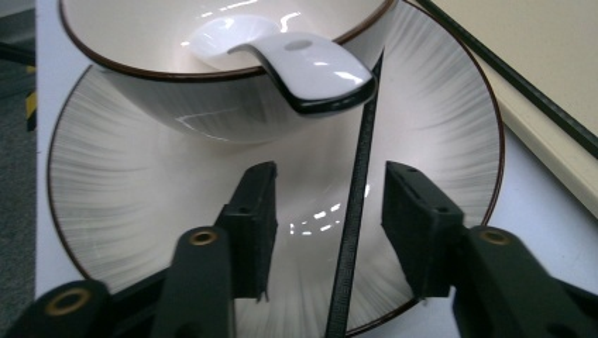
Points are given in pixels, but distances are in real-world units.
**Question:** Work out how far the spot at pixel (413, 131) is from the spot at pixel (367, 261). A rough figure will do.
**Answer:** 7cm.

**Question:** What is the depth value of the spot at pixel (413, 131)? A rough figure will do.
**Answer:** 14cm.

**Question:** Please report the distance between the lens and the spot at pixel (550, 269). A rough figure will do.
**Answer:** 12cm.

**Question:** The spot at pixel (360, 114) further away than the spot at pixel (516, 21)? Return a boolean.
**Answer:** False

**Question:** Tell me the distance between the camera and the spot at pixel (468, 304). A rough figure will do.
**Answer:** 6cm.

